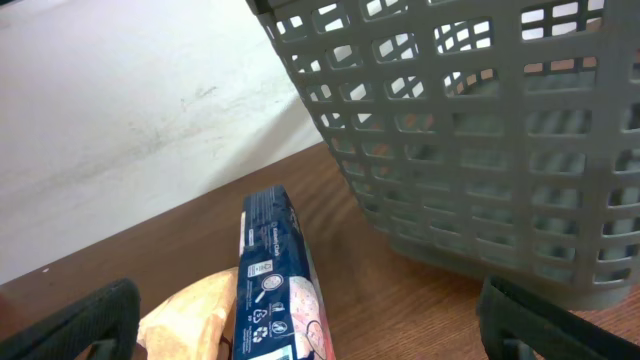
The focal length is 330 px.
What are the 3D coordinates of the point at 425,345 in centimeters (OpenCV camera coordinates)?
(8.0, 12.7, 24.9)

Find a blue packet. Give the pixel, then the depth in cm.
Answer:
(280, 280), 26.1 cm

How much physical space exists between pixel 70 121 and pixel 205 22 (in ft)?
0.898

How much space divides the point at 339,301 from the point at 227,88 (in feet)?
1.360

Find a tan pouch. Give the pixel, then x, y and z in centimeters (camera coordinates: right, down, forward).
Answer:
[190,315], at (-12.8, 13.1, 31.6)

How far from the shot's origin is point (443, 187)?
0.218m

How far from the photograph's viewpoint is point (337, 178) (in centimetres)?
50.1

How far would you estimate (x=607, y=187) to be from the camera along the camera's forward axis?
15.0 centimetres

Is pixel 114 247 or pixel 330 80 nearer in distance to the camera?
pixel 330 80

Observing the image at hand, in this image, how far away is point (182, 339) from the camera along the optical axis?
296 millimetres

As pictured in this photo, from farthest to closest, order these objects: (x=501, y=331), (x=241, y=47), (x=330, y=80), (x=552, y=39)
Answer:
(x=241, y=47) → (x=330, y=80) → (x=552, y=39) → (x=501, y=331)

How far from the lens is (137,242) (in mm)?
556

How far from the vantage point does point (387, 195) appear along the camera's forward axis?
0.269m

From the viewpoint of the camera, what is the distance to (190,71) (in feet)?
1.763

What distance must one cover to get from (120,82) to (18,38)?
134 mm

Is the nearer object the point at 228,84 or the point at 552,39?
the point at 552,39

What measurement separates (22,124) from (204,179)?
0.944 feet

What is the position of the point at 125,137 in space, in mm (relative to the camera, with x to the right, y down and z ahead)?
(-338, -75, 556)

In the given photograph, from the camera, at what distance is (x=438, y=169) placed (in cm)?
20.9
